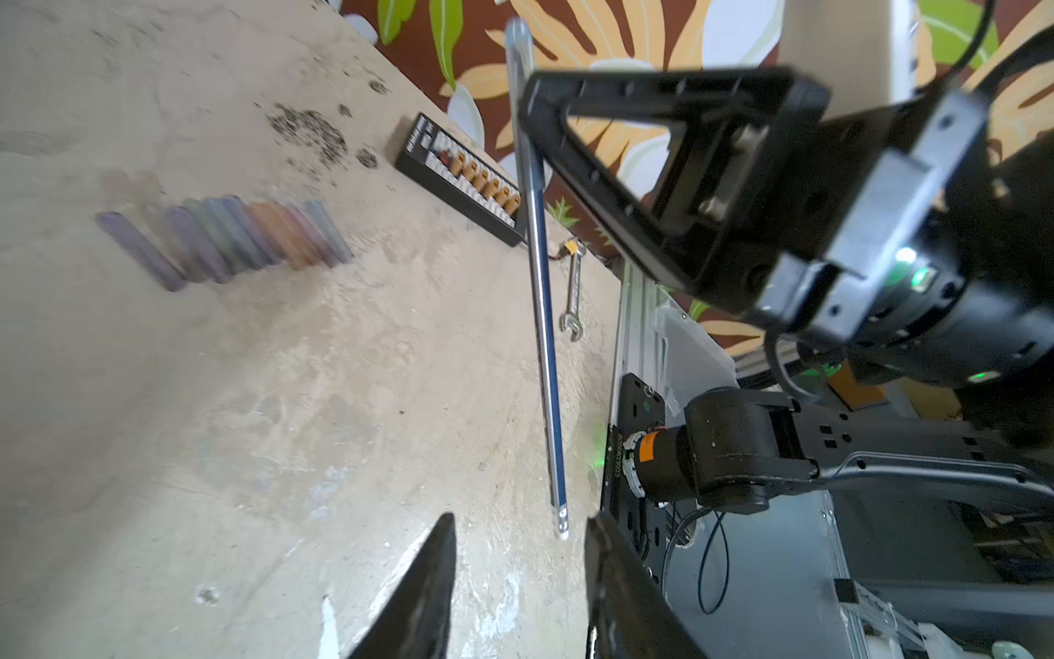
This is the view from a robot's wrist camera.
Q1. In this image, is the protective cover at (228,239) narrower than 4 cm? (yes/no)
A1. No

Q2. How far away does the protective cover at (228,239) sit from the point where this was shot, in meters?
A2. 0.23 m

